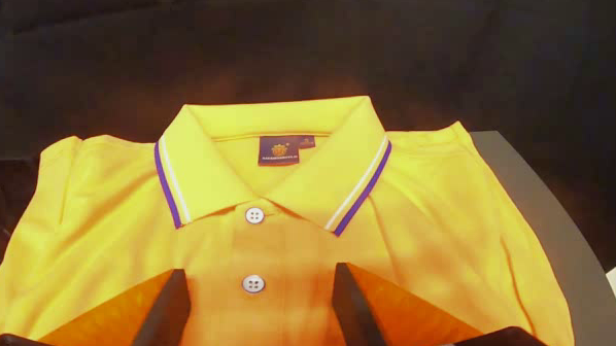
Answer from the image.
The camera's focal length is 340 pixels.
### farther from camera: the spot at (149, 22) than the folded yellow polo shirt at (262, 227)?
yes

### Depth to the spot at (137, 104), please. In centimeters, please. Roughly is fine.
Estimated at 61 cm.

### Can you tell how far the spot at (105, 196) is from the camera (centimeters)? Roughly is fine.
About 17 cm from the camera.

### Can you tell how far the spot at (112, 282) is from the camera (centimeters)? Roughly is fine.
Maybe 13 cm.

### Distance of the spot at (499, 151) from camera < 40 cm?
yes

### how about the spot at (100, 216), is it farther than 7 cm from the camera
yes

